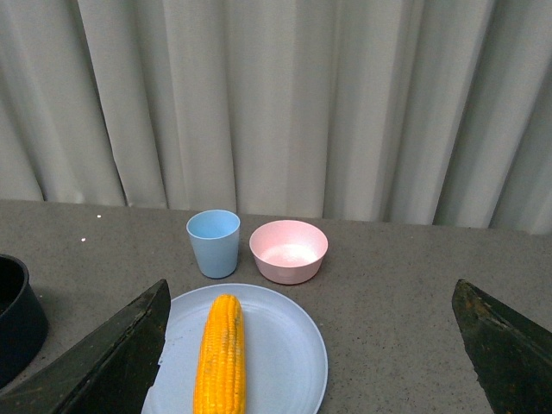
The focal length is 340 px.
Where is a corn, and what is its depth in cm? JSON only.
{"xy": [219, 392], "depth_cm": 30.1}
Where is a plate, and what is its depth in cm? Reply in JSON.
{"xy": [286, 362], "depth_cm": 38.5}
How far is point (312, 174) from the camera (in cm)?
62.9
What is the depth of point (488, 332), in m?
0.080
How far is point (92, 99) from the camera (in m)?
0.586
